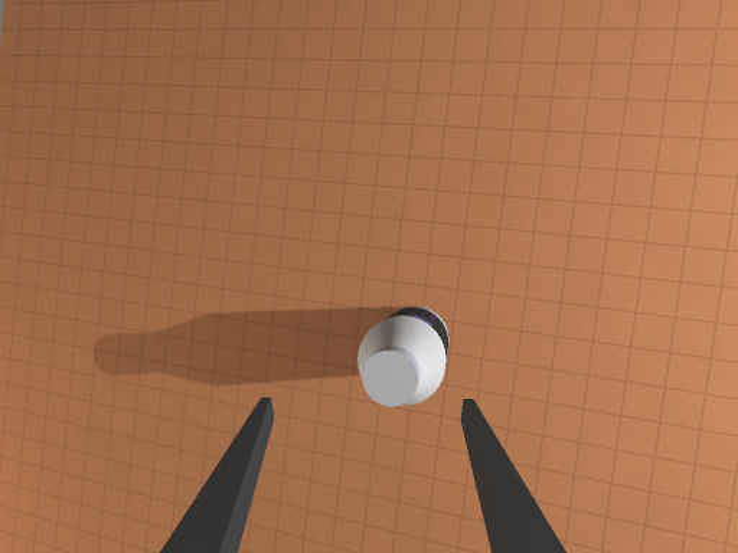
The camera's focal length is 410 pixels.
<question>Could you tell me the side and height adjustment to line the gripper up with the surface at (456, 124)?</question>
<answer>71 millimeters to the right and 63 millimeters up in the end effector's frame.</answer>
<question>how do i move the hand so it points straight at the surface at (557, 522), left/right and up/down</question>
<answer>Approximately 151 millimeters to the right and 220 millimeters down.</answer>
<question>Looking at the image, does the surface at (121, 177) sit to the right of the end effector?</question>
<answer>no</answer>
